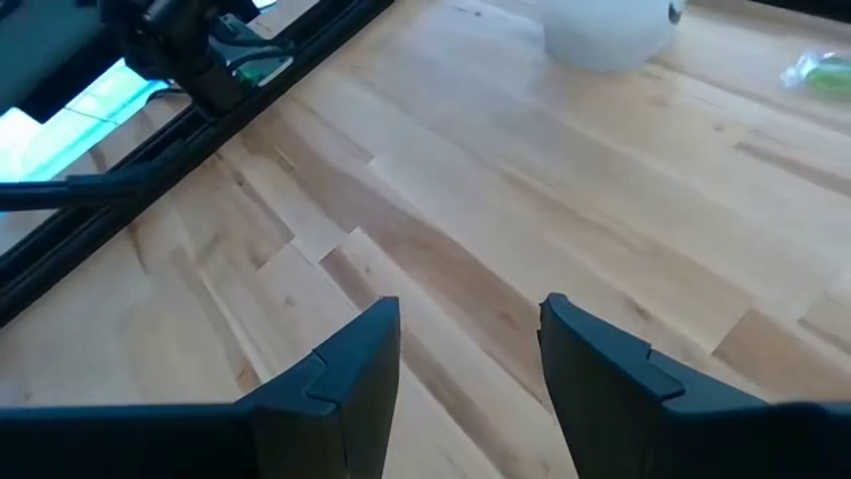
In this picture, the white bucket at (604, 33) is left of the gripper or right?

Confirmed: right.

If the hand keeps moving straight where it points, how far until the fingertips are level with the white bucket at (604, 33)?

27.9 centimeters along the approach axis.

